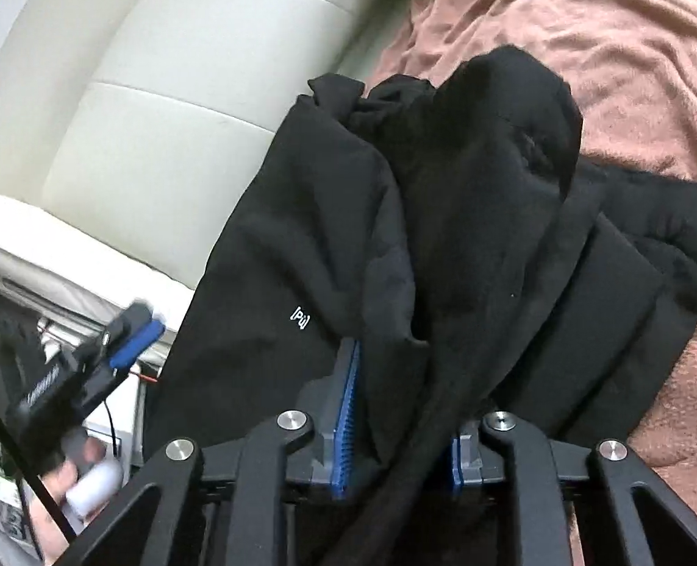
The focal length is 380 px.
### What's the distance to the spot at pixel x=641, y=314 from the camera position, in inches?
5 in.

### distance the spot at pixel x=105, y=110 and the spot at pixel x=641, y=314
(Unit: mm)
890 mm.

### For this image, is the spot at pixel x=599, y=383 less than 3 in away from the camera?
Nope.

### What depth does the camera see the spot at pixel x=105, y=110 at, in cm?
62 cm.

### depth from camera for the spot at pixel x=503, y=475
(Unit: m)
0.07 m.

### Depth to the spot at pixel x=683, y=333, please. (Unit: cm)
12 cm.

